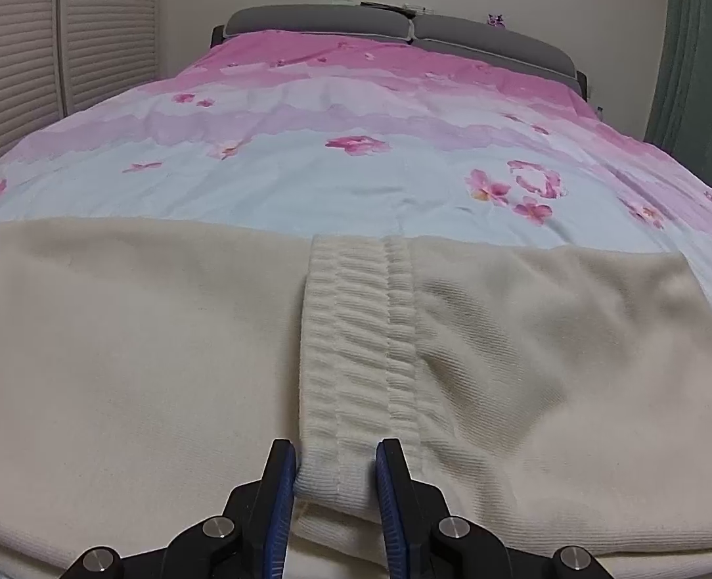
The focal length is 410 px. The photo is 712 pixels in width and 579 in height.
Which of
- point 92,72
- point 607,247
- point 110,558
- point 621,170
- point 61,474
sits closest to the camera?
point 110,558

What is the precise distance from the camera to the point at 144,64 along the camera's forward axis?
1762 mm

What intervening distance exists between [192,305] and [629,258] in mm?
275

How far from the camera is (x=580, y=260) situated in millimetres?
225

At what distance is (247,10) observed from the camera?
1.67 meters

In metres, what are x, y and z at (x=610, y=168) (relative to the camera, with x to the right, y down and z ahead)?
(0.435, -0.224, 0.574)

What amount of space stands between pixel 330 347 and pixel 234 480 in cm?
6.1

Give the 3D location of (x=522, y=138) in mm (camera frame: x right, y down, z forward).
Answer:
(247, -232, 538)

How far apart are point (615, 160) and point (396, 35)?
1.46 metres

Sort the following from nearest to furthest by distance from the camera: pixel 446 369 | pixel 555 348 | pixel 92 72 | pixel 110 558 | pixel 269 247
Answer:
pixel 110 558 < pixel 446 369 < pixel 555 348 < pixel 269 247 < pixel 92 72

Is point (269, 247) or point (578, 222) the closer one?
point (269, 247)

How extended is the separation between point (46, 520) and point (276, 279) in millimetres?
163

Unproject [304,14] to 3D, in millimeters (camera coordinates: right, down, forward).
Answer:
(-223, -1364, 1631)

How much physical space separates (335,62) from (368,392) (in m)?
1.38

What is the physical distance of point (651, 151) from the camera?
35.93 inches

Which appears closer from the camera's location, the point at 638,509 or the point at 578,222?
the point at 638,509

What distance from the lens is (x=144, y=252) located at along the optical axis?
8.94 inches

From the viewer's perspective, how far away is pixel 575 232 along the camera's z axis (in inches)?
13.72

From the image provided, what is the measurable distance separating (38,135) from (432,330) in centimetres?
80.5

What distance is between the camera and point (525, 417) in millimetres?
154

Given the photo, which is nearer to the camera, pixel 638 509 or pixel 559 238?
pixel 638 509

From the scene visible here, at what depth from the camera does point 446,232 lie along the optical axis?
32.4 cm

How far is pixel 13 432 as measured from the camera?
4.36 inches
